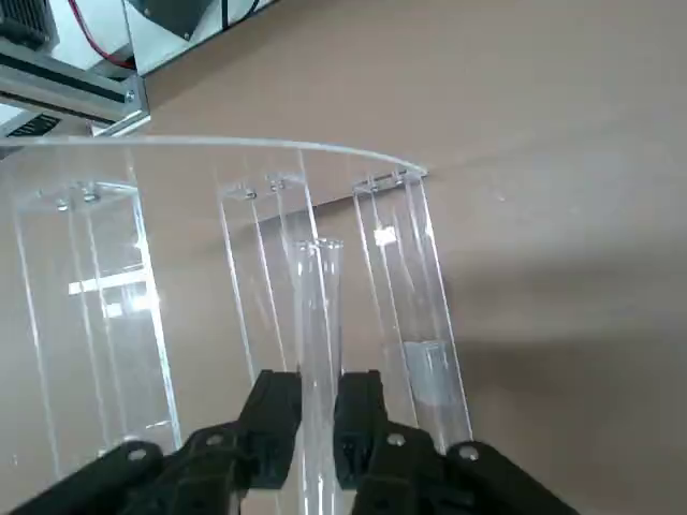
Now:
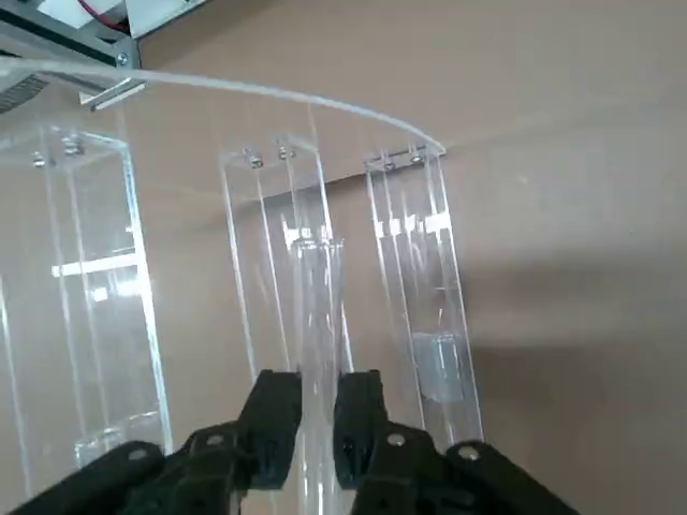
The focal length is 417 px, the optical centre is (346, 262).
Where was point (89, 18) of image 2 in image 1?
[99, 59]
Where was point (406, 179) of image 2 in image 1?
[394, 197]
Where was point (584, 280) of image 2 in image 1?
[556, 285]
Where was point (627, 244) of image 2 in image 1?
[593, 250]
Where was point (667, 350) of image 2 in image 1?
[634, 347]
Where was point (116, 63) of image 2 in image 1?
[124, 100]
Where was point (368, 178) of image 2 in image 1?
[355, 200]
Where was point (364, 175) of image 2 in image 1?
[351, 197]
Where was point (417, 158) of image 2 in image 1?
[399, 181]
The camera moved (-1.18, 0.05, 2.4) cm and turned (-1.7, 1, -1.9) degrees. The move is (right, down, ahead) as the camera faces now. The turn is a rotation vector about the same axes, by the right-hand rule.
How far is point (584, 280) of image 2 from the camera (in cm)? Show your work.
Same point in image 1: (556, 285)
Lens distortion: small
Corrected for the turn = (556, 285) rotated by (1.7, -1, 1.9) degrees = (546, 279)
Parallax in x = 546 - 584 = -38 px
Pixels from centre = 546 - 346 = 200 px
Depth = (focal length * move right - pixels from centre * move ahead) / parallax = (417 * (-1.18) - 200 * 2.4) / (-38) = (-492.06 - 480) / (-38) = -972.06 / (-38) = 25.6 cm
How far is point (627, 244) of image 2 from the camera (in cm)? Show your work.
Same point in image 1: (593, 250)
Lens distortion: small
Corrected for the turn = (593, 250) rotated by (1.7, -1, 1.9) degrees = (584, 246)
Parallax in x = 584 - 627 = -43 px
Pixels from centre = 584 - 346 = 238 px
Depth = (focal length * move right - pixels from centre * move ahead) / parallax = (417 * (-1.18) - 238 * 2.4) / (-43) = (-492.06 - 571.2) / (-43) = -1063.26 / (-43) = 24.7 cm
